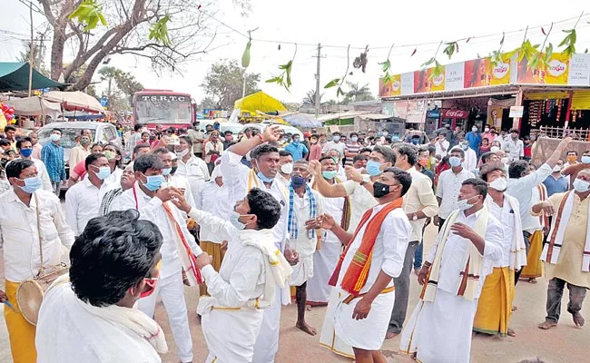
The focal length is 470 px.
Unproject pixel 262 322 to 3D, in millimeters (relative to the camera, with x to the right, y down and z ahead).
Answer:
(-249, 1091, 3660)

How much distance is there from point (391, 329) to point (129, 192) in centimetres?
285

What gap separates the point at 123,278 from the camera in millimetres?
1479

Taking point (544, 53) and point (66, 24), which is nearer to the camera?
point (544, 53)

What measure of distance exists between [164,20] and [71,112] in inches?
1089

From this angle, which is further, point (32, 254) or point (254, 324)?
point (32, 254)

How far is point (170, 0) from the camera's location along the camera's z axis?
44.5ft

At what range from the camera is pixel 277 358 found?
13.6ft

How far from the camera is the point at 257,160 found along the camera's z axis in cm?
413

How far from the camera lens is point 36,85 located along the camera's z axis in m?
15.6

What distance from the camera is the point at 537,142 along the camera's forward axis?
11773mm

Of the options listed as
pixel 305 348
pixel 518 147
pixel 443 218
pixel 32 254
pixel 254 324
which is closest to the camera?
pixel 254 324

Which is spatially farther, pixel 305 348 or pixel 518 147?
pixel 518 147

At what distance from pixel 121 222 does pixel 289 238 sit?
2.97 m

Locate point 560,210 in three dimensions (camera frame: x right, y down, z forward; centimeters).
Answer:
(280, 31, 500)

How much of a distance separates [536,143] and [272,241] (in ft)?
35.7

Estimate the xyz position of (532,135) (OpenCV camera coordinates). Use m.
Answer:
(8.62, -1.66, 17.19)

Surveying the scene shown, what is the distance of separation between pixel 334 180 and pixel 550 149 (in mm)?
7888

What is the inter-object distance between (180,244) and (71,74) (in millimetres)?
19254

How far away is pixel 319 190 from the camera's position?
465 cm

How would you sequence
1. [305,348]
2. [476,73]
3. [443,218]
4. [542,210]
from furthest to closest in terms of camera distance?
[476,73] > [443,218] > [542,210] > [305,348]

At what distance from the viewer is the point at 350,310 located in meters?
3.26

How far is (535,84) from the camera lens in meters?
16.4
